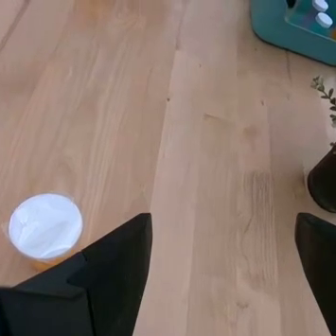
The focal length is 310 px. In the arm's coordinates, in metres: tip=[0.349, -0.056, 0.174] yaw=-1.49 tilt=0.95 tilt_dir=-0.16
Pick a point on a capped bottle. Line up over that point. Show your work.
Capped bottle: at (45, 227)
Going straight down, the gripper lands at: (138, 301)
Gap right in the picture ≈ -0.075 m
Gap up in the picture ≈ 0.033 m
Picture right, in the arm's axes = (cos(yaw), sin(yaw)) = (cos(-1.49), sin(-1.49)) = (0.081, -0.997)
Picture up, in the arm's axes = (-sin(yaw), cos(yaw)) = (0.997, 0.081)
Move = gap right · picture right + gap up · picture up = -0.075 · (0.081, -0.997) + 0.033 · (0.997, 0.081) = (0.027, 0.077) m
New position = tip + move = (0.349, -0.056) + (0.027, 0.077) = (0.376, 0.021) m
Distance to move = √(0.027² + 0.077²) = 0.082 m
Already lined up (within 0.02 m)? 0.082 ≥ 0.02, so no
